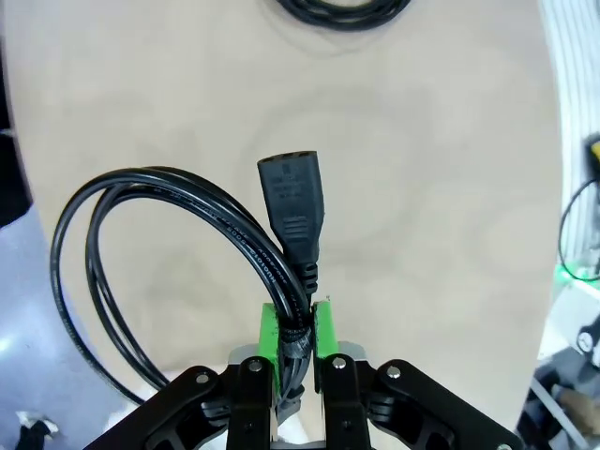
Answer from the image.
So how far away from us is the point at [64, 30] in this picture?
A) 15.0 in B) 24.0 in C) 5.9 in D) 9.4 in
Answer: D
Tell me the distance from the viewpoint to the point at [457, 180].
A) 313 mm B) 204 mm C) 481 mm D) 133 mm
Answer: A
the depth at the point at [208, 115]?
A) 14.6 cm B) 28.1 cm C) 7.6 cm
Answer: B
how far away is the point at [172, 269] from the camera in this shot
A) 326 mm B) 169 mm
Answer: A
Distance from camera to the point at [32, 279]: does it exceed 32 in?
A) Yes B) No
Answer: A
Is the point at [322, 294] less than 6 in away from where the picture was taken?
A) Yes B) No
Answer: B
